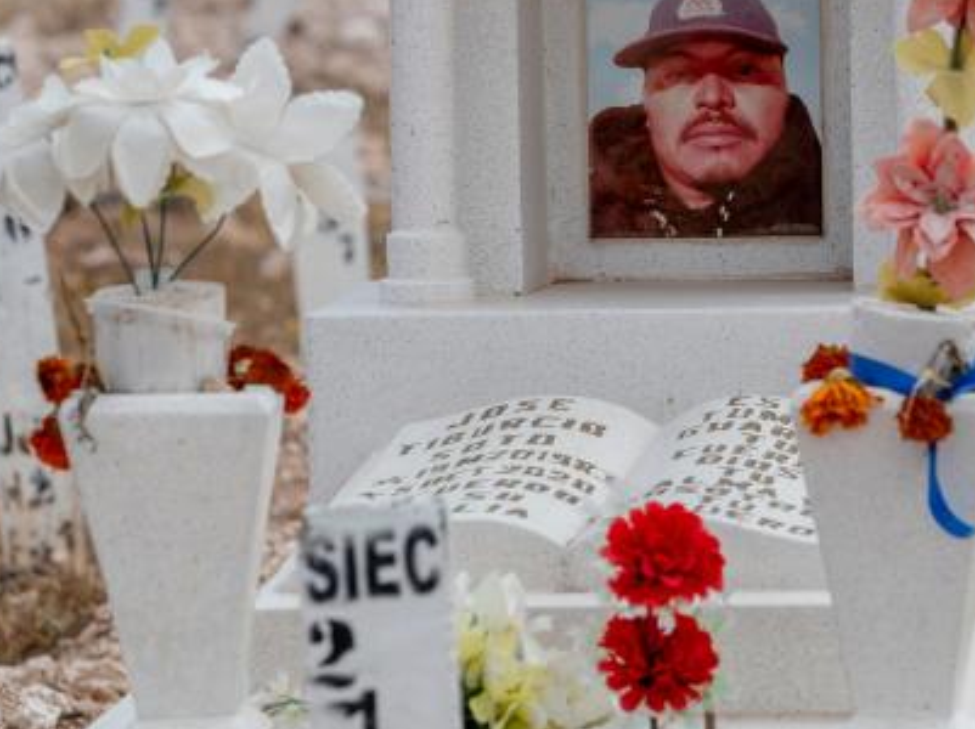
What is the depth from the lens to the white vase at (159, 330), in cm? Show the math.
Opposite edges: (89, 335), (232, 335)
Actual span across the line of sight: about 22.9 cm
Span in the image = 232 - 89 = 143 px
Focal length: about 2980 px
Depth = focal length * actual span / span in the image = 2980 * 22.9 / 143 = 477.2 cm
